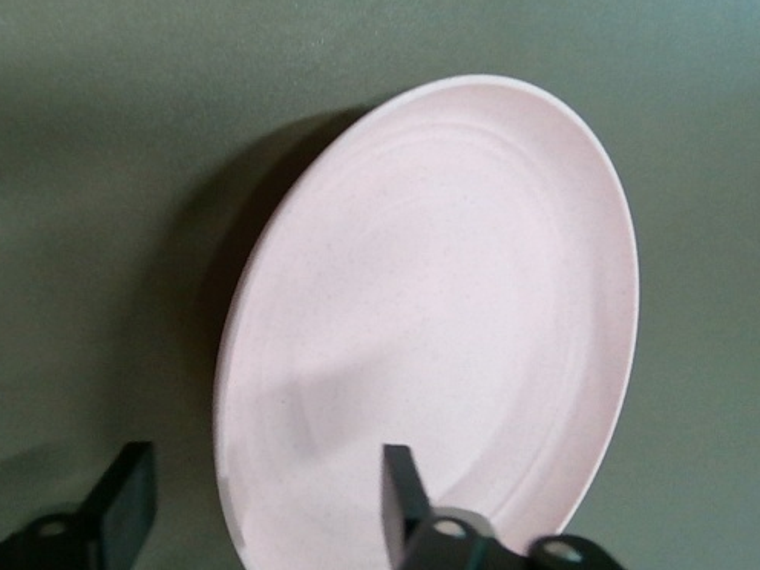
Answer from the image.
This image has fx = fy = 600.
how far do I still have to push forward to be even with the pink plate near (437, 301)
Approx. 6.6 centimeters.
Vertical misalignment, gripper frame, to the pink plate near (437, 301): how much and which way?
4.5 centimeters up.
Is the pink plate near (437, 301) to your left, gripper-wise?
No.
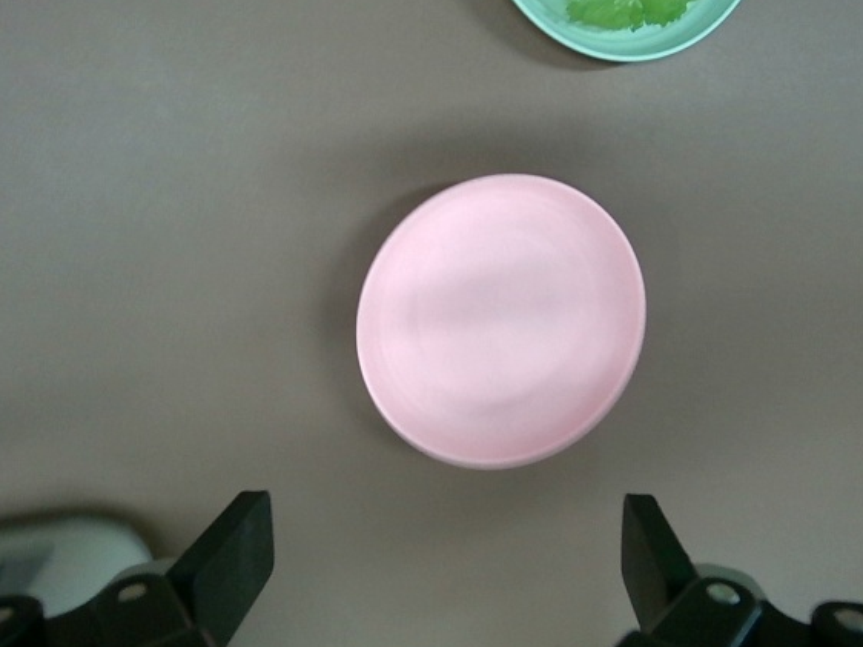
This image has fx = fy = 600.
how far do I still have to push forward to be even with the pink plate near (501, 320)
Approx. 25.7 centimeters.
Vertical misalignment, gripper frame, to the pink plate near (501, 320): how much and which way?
2.9 centimeters up.
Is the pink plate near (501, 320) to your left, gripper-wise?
No.
